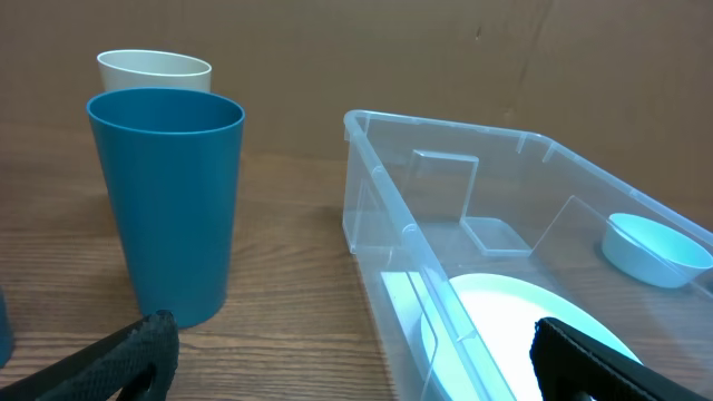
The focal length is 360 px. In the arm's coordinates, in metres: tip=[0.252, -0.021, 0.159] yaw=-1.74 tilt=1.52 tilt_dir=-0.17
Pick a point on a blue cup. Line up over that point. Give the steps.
Blue cup: pixel (186, 211)
Spot straight below the gripper: below the image
Gap right in the image ~ -0.098 m
Gap up in the image ~ 0.128 m
Image right, in the arm's axes = (cos(yaw), sin(yaw)) = (cos(-1.74), sin(-1.74)) = (-0.168, -0.986)
Image up, in the arm's axes = (-sin(yaw), cos(yaw)) = (0.986, -0.168)
Move = gap right * image right + gap up * image up = -0.098 * (-0.168, -0.986) + 0.128 * (0.986, -0.168) = (0.143, 0.075) m
Goal = tip + move = (0.252, -0.021) + (0.143, 0.075) = (0.395, 0.054) m
Distance to move = sqrt(0.143**2 + 0.075**2) = 0.161 m
Lined up before the move (within 0.02 m)? 0.161 >= 0.02, so no
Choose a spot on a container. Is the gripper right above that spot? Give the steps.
Container: pixel (476, 201)
Spot straight below the gripper: below the image
Gap right in the image ~ 0.189 m
Gap up in the image ~ 0.371 m
Image right, in the arm's axes = (cos(yaw), sin(yaw)) = (cos(-1.74), sin(-1.74)) = (-0.168, -0.986)
Image up, in the arm's axes = (-sin(yaw), cos(yaw)) = (0.986, -0.168)
Move = gap right * image right + gap up * image up = 0.189 * (-0.168, -0.986) + 0.371 * (0.986, -0.168) = (0.334, -0.249) m
Goal = tip + move = (0.252, -0.021) + (0.334, -0.249) = (0.586, -0.270) m
Distance to move = sqrt(0.334**2 + (-0.249)**2) = 0.417 m
Lined up (within 0.02 m)? 0.417 >= 0.02, so no
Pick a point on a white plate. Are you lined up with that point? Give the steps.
White plate: pixel (506, 304)
Spot straight below the gripper: below the image
Gap right in the image ~ 0.172 m
Gap up in the image ~ 0.187 m
Image right, in the arm's axes = (cos(yaw), sin(yaw)) = (cos(-1.74), sin(-1.74)) = (-0.168, -0.986)
Image up, in the arm's axes = (-sin(yaw), cos(yaw)) = (0.986, -0.168)
Move = gap right * image right + gap up * image up = 0.172 * (-0.168, -0.986) + 0.187 * (0.986, -0.168) = (0.155, -0.201) m
Goal = tip + move = (0.252, -0.021) + (0.155, -0.201) = (0.407, -0.222) m
Distance to move = sqrt(0.155**2 + (-0.201)**2) = 0.254 m
Lined up (within 0.02 m)? 0.254 >= 0.02, so no
